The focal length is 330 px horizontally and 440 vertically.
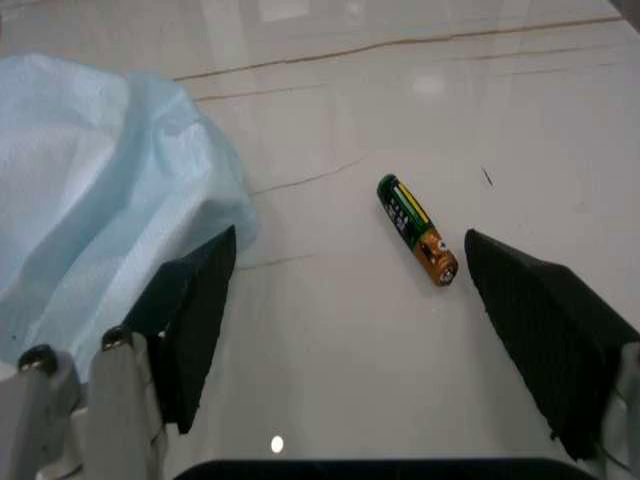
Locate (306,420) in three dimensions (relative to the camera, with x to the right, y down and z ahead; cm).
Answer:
(-0.3, 4.0, 9.7)

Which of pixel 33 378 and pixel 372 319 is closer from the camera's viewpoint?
pixel 33 378

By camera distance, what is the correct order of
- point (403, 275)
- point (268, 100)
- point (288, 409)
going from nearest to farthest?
point (288, 409) → point (403, 275) → point (268, 100)

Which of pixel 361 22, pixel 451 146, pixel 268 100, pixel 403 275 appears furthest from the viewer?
pixel 361 22

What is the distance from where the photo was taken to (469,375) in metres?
0.10

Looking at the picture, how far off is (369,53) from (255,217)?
0.14m

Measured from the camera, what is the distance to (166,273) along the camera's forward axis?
0.10 meters

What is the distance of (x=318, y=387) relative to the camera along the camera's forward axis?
0.336ft

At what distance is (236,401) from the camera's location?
10.3 centimetres

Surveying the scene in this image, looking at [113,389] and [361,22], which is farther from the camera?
[361,22]

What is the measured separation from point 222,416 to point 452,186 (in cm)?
11.7

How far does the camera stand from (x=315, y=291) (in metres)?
0.12

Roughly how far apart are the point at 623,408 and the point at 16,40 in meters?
0.48

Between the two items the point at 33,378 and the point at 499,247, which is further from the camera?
the point at 499,247

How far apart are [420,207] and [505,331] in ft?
0.15

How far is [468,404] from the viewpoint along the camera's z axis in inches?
3.74

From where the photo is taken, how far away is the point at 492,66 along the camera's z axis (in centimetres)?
20.0

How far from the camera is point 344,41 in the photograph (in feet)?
0.79

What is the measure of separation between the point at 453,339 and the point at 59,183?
0.13 meters

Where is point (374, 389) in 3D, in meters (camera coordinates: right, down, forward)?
(0.018, 0.035, 0.100)

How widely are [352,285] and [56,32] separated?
0.38 m

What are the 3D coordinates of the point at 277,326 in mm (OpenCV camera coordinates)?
(-14, 23, 116)

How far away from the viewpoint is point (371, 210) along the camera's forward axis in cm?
14.2
